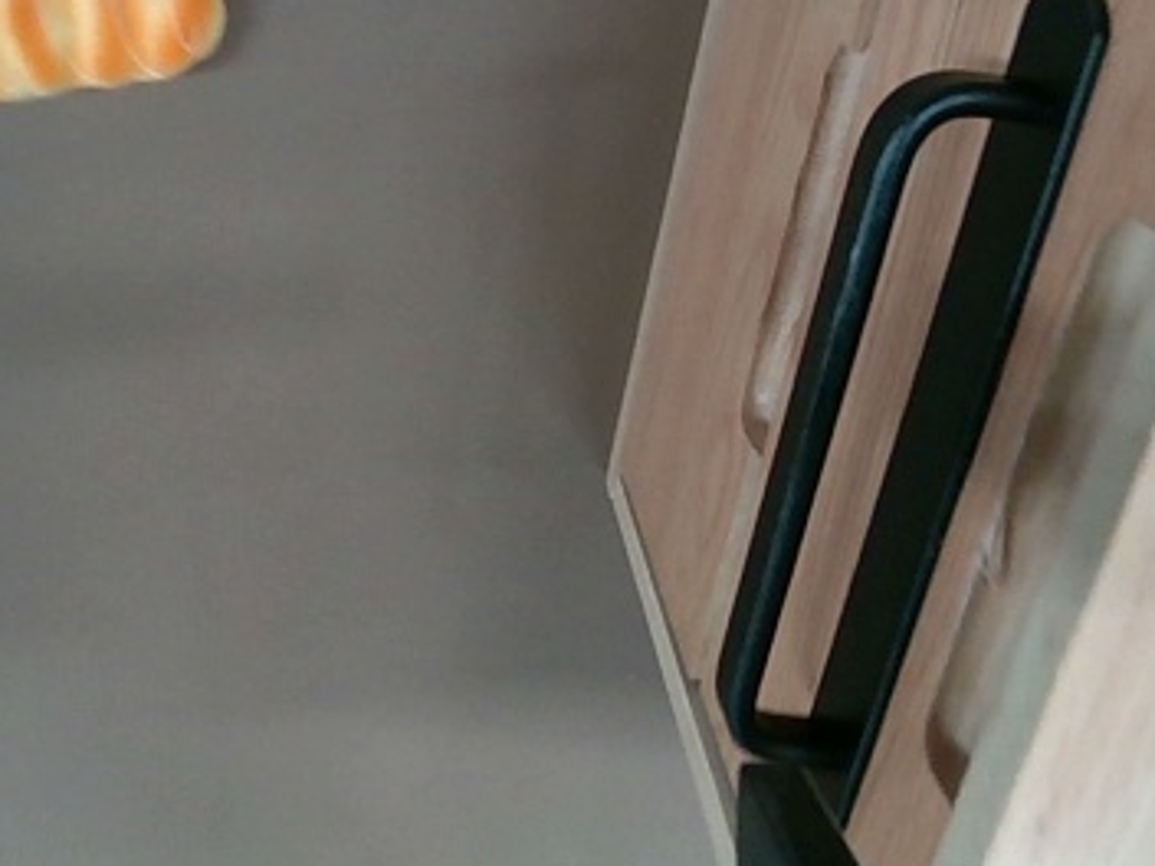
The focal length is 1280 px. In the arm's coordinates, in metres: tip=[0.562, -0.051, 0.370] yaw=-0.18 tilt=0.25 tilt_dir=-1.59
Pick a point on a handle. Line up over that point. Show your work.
Handle: at (1035, 106)
Going straight down, the gripper lands at: (372, 72)
Gap right in the picture ~ 0.130 m
Gap up in the picture ~ 0.051 m, after correcting for the viewing angle (in raw pixels, the point is below the landing spot)
Picture right, in the arm's axes = (cos(yaw), sin(yaw)) = (cos(-0.18), sin(-0.18)) = (0.984, -0.179)
Picture up, in the arm's axes = (-sin(yaw), cos(yaw)) = (0.179, 0.984)
Move = gap right * picture right + gap up * picture up = 0.130 * (0.984, -0.179) + 0.051 * (0.179, 0.984) = (0.137, 0.027) m
Goal = tip + move = (0.562, -0.051) + (0.137, 0.027) = (0.699, -0.024) m
Length of the move = sqrt(0.137**2 + 0.027**2) = 0.140 m
Lined up before the move (within 0.02 m)? 0.140 >= 0.02, so no
